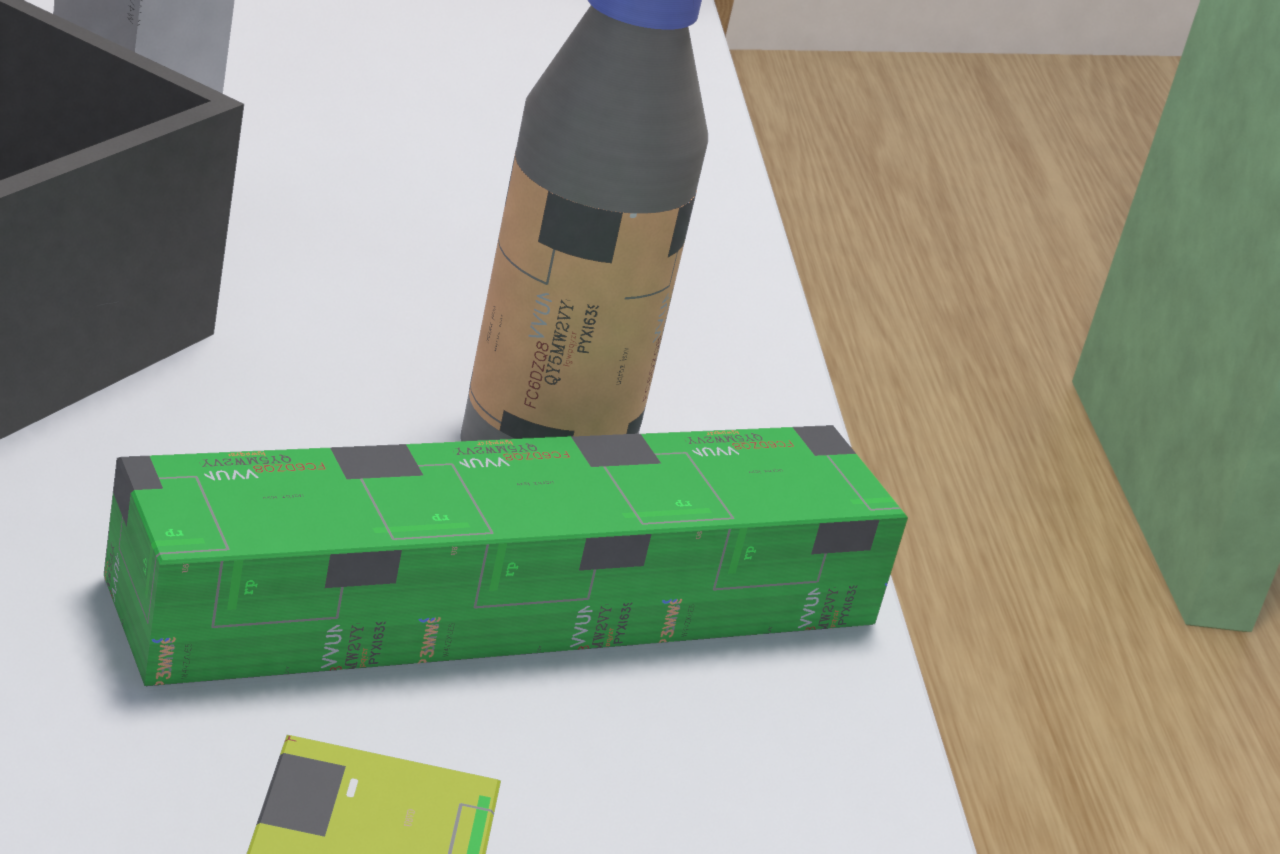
range to the box seen at (490, 548) (millimetres): 605
the point at (519, 318)-the point at (1011, 431) closer to camera: point at (519, 318)
point-to-point distance the point at (519, 318)–the point at (649, 157) (millimetres): 61
measured distance the box seen at (490, 548) to the point at (1011, 431) (millimetres): 2192
the point at (631, 19) camera range (millimetres): 634
the point at (1044, 147) distance to camera (millimetres): 3476
